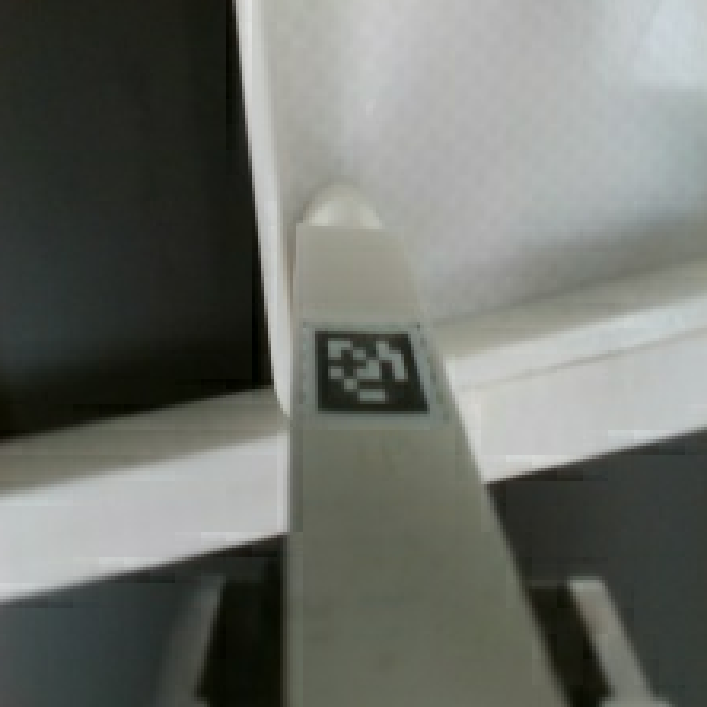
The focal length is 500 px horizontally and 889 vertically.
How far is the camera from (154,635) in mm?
209

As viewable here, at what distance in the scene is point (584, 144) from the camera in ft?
0.61

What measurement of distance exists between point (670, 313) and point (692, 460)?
6.7 centimetres

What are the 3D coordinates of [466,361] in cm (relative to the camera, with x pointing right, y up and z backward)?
(3.8, -0.2, -16.9)

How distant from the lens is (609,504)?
21.7 centimetres

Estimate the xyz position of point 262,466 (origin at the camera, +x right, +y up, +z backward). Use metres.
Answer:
(-0.030, -0.021, -0.168)

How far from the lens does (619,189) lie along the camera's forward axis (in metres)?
0.19

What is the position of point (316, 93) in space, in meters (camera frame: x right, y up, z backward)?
(-0.013, 0.051, -0.176)

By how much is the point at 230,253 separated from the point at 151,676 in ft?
0.35

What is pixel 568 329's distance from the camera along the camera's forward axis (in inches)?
6.71

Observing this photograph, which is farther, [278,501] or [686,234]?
[686,234]

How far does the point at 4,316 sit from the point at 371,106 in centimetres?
13.8

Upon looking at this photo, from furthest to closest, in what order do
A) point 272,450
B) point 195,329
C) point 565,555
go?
1. point 565,555
2. point 195,329
3. point 272,450

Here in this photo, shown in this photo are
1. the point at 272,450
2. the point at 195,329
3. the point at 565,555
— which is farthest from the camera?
the point at 565,555

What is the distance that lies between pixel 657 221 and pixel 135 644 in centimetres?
22.9

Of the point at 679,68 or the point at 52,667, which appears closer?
the point at 679,68

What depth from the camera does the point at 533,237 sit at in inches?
7.51

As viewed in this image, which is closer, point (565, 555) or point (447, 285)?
point (447, 285)

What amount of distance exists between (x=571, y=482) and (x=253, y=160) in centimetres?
14.9

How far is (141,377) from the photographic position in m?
0.19

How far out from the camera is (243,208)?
18.3cm

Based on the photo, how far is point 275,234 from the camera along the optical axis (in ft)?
0.57

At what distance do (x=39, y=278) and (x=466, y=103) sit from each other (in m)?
0.16
